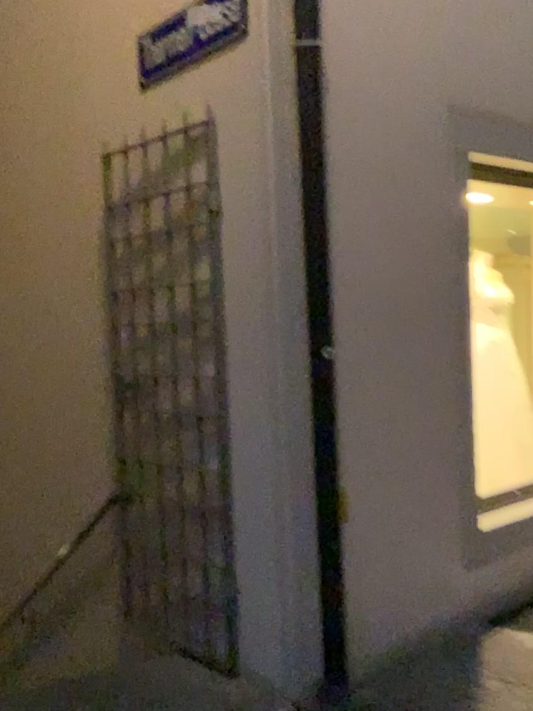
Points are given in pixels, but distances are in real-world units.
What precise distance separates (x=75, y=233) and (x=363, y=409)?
5.99 feet

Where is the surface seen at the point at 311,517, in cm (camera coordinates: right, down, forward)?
(16, 58, 358)

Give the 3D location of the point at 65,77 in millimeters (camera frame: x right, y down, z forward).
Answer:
(-934, -1290, 4689)

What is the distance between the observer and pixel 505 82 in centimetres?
482

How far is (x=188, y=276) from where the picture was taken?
3976 millimetres

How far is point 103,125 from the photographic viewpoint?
4.52m

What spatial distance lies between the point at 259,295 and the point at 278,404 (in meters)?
0.39

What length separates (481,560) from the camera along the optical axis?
4.79 metres

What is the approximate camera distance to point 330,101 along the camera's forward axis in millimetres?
3811

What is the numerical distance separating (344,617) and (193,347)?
3.92ft

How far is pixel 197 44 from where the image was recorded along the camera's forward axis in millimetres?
3815

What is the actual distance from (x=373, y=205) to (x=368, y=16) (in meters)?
0.73

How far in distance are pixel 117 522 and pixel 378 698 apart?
157 cm

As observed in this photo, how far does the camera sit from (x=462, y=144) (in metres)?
4.61

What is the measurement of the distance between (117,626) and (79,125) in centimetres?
231

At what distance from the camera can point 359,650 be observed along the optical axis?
3.99 meters

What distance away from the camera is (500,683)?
366 cm

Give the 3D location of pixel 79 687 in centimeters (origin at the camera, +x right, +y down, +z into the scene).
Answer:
(-71, 126, 378)
